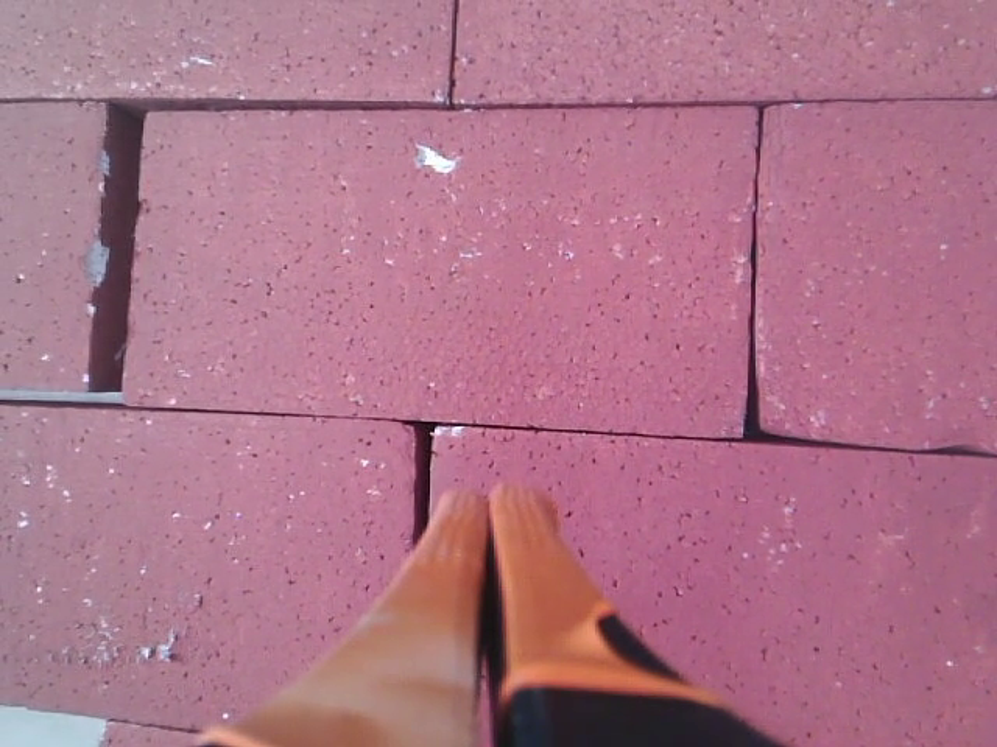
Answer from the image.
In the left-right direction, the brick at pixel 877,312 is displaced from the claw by 13.1 centimeters right.
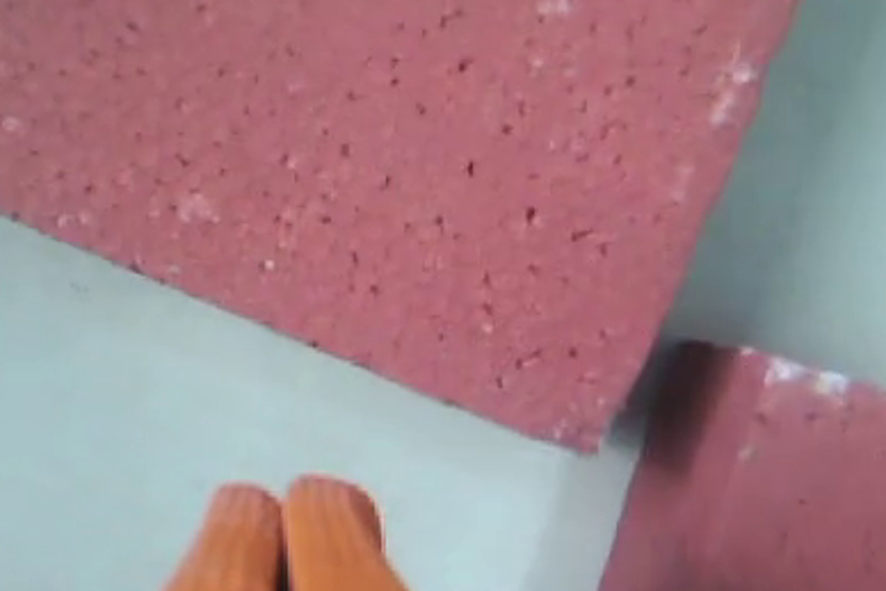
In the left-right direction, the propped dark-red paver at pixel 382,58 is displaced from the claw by 1.5 centimeters right.
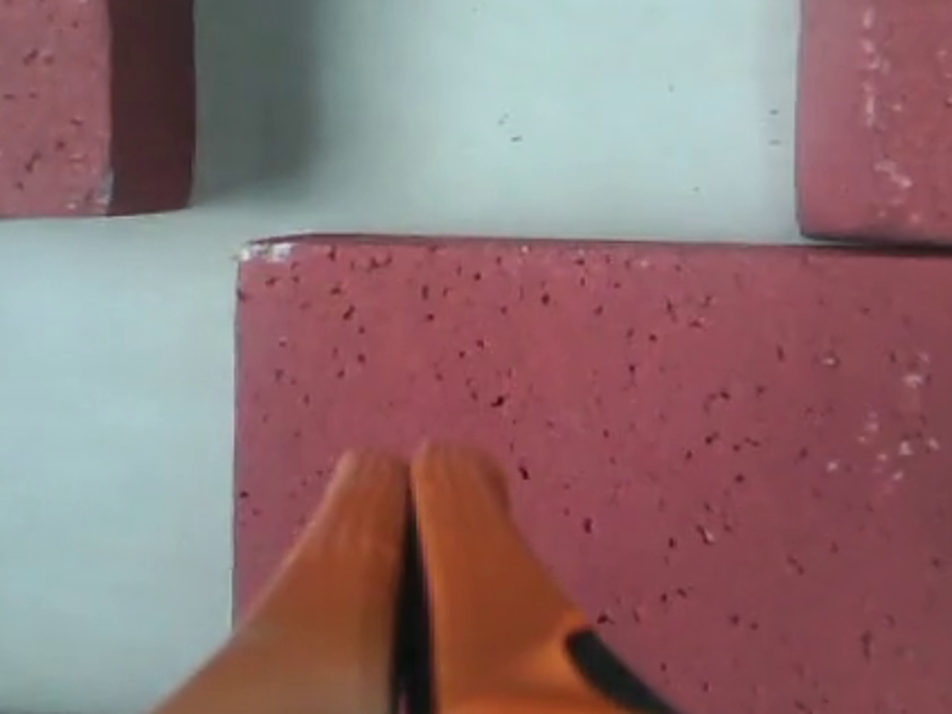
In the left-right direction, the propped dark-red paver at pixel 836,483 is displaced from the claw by 7.7 centimeters right.
